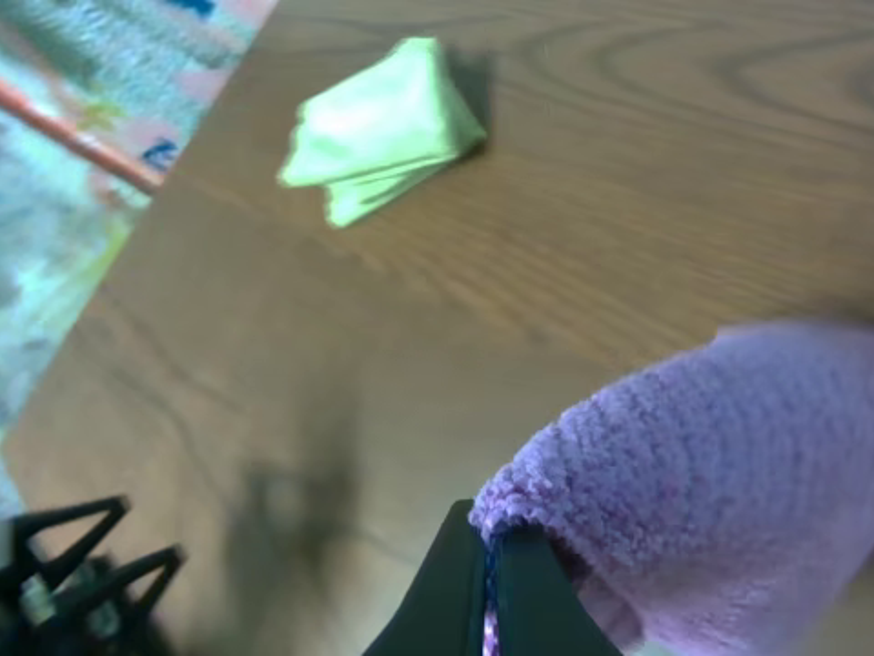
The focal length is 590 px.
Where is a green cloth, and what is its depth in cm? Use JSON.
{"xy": [388, 124], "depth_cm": 52.9}
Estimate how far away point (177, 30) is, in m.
1.02
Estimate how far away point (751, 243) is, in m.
0.38
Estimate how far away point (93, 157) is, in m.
1.01
